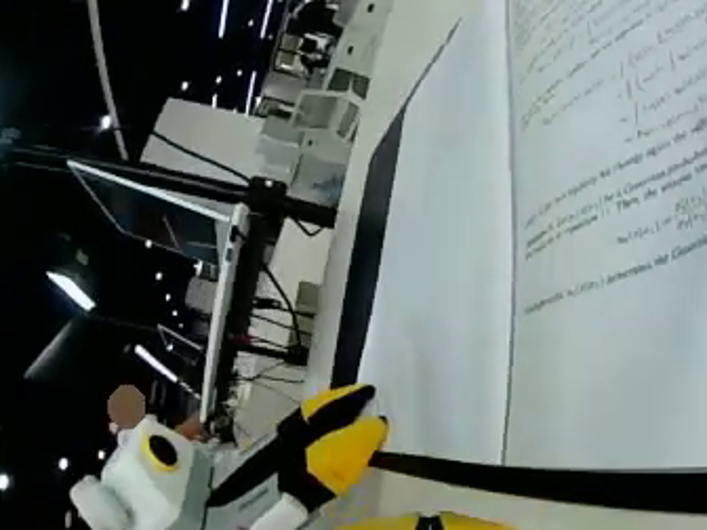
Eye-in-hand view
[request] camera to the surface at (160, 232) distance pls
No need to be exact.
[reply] 69 centimetres.
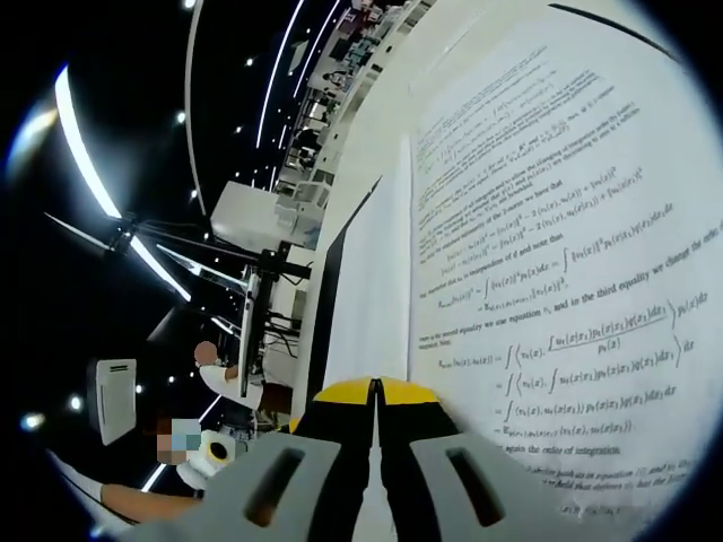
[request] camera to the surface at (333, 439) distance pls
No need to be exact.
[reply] 6 centimetres.
